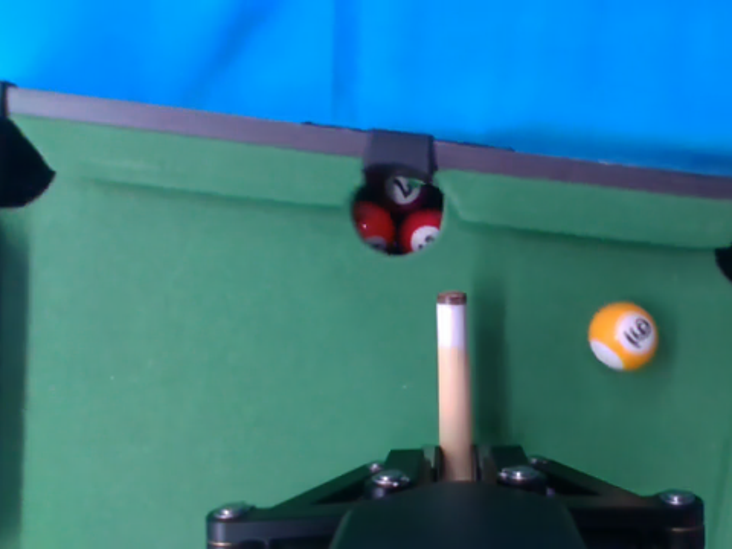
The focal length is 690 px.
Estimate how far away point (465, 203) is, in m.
0.255
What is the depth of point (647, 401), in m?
0.286
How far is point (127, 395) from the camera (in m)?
0.276
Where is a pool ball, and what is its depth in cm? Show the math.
Location: (624, 337)
Edge pixels: (589, 336), (658, 336)
Size in pixels = 658 - 589 = 69 px
Physical size: about 2.5 cm
Depth = focal length * physical size / size in pixels = 690 * 2.5 / 69 = 25.0 cm
